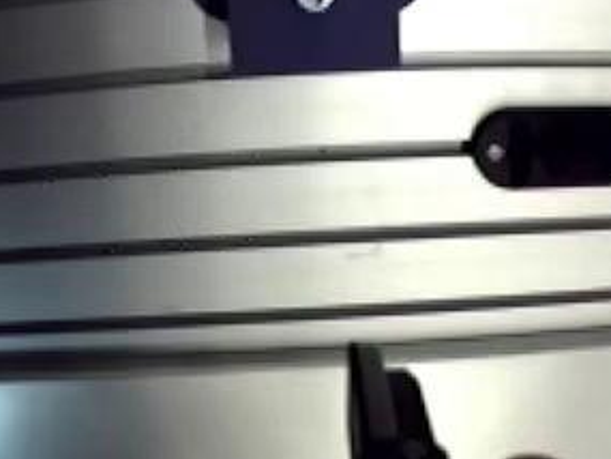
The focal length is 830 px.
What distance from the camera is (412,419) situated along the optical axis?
141 millimetres

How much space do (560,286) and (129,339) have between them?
26.7cm

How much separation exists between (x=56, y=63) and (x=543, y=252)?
0.299 m

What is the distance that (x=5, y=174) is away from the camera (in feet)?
1.475

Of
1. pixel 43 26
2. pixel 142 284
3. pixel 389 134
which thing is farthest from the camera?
pixel 142 284

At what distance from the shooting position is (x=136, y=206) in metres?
0.457

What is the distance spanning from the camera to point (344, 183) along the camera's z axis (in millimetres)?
456

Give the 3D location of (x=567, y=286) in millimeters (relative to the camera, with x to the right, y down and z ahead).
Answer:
(161, 34, 488)

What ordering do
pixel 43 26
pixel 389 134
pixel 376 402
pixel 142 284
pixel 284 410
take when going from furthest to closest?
1. pixel 284 410
2. pixel 142 284
3. pixel 389 134
4. pixel 43 26
5. pixel 376 402

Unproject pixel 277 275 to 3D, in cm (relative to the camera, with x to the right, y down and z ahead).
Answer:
(-1.6, 2.7, 47.8)

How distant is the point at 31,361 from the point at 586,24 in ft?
1.273

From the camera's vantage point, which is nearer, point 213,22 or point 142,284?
point 213,22

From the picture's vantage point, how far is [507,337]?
50.2 cm

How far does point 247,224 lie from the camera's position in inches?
18.26

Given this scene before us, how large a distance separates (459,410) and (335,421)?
80 millimetres

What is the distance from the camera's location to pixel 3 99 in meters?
0.427

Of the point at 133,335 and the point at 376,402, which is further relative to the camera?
the point at 133,335

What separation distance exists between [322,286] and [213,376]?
3.44 inches

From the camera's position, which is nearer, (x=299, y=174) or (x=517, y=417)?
(x=299, y=174)

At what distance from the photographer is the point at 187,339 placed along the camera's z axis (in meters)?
0.496

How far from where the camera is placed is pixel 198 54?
16.61 inches

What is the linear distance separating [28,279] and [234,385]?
0.141m

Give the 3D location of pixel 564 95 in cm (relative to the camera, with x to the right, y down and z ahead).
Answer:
(14.4, -7.5, 43.8)
